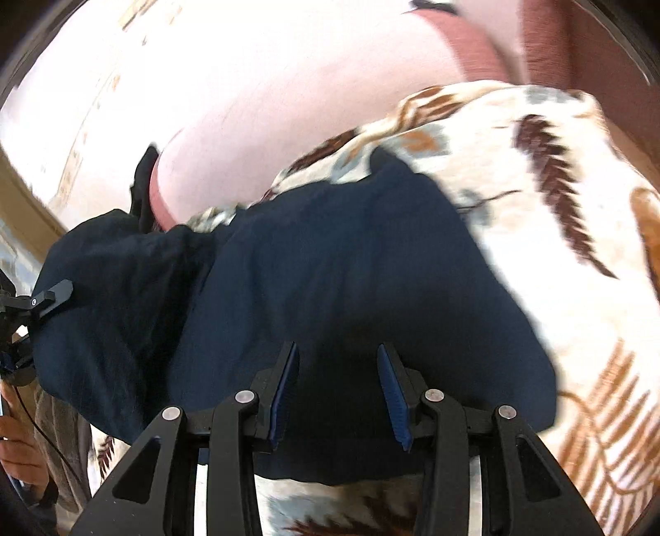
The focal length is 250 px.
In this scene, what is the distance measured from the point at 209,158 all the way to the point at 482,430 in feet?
1.61

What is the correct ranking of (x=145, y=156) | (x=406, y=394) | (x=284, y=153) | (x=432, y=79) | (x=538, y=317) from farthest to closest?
1. (x=145, y=156)
2. (x=284, y=153)
3. (x=432, y=79)
4. (x=538, y=317)
5. (x=406, y=394)

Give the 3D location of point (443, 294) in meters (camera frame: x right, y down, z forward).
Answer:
(0.064, 0.009, 0.137)

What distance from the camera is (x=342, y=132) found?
1.064 feet

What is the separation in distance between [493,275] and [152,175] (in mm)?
640

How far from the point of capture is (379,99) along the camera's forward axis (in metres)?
0.28

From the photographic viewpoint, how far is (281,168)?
0.37 metres

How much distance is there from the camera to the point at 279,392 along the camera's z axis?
8.2 centimetres

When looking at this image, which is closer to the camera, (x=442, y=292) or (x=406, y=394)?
(x=406, y=394)

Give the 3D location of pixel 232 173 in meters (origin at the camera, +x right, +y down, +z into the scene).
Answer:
(-0.173, -0.183, 0.386)

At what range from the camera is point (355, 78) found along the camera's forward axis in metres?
0.27

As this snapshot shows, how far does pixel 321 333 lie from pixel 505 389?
11.0cm

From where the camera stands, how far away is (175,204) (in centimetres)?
43.2

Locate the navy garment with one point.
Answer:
[330,268]

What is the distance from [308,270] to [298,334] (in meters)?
0.05

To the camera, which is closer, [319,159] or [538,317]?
[538,317]

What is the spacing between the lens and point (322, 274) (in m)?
0.17

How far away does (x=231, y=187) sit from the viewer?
40.4 centimetres
